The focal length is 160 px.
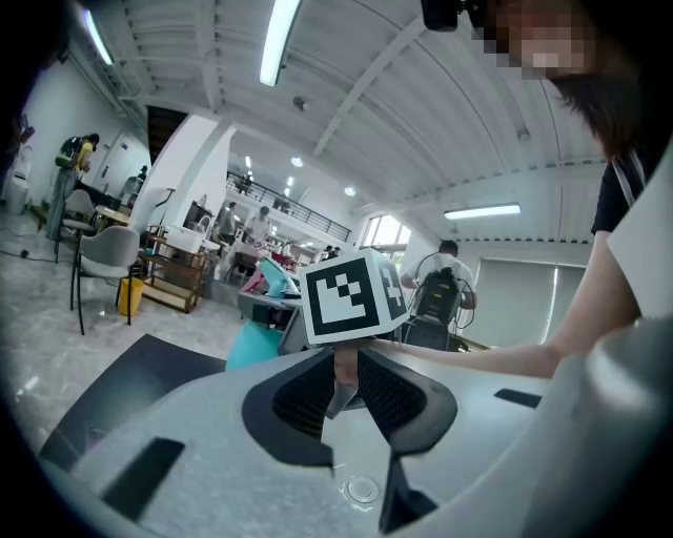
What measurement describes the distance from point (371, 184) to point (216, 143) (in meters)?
2.685

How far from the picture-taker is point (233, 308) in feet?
6.715

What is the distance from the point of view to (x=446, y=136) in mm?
1317

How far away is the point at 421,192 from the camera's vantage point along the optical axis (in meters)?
2.542

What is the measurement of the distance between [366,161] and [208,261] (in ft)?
9.281

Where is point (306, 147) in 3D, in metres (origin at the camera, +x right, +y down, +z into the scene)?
(-0.574, -1.962, 2.179)

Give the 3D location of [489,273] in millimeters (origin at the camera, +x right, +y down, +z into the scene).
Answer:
(3367, 118, 2867)

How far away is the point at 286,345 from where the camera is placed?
0.132 meters

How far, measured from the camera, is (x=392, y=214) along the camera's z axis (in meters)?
3.219

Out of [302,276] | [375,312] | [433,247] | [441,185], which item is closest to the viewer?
[375,312]

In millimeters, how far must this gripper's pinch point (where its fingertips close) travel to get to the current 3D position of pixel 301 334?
45

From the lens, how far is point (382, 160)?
2.145 m

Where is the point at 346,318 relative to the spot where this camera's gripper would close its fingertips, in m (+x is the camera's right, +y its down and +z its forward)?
(-0.005, -0.017, 0.001)

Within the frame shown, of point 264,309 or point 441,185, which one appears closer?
point 264,309

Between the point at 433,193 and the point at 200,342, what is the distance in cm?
365.2

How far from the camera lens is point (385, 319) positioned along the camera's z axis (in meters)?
0.103

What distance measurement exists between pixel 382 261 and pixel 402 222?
3604mm

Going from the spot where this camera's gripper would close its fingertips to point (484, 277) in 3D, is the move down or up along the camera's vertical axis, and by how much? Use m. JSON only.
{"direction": "down", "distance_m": 0.163}

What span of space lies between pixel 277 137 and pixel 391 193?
90.52 inches

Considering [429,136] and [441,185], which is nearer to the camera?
[429,136]

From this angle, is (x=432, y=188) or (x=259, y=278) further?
(x=432, y=188)

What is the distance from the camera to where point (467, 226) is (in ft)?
9.236

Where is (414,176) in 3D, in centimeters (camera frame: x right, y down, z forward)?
(116.2, -148.4, 220.5)

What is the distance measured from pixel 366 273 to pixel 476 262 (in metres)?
4.329

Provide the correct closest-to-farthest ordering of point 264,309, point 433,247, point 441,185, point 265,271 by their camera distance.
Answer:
point 264,309 → point 265,271 → point 441,185 → point 433,247

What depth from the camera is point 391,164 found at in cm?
216.7

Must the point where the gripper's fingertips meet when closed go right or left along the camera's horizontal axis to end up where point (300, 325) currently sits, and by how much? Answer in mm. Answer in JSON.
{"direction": "left", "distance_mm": 43}
